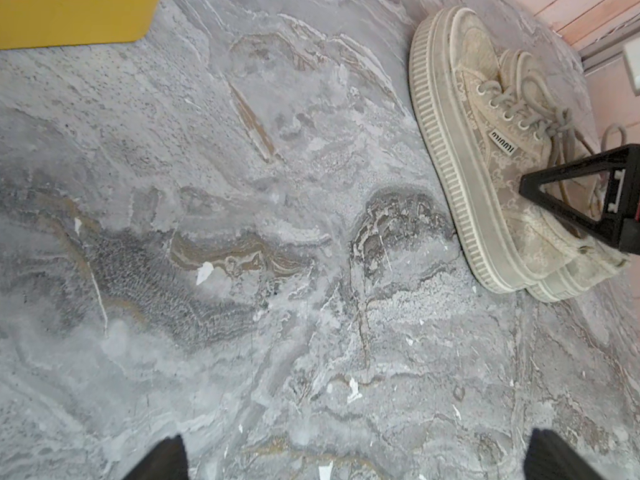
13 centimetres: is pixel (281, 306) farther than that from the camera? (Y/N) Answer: Y
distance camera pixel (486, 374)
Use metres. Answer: around 0.344 metres
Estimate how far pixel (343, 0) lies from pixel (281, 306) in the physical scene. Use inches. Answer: around 9.5 inches
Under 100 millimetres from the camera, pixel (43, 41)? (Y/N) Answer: N
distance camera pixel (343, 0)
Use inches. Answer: around 13.2 inches
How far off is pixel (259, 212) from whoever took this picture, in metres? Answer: around 0.257 metres
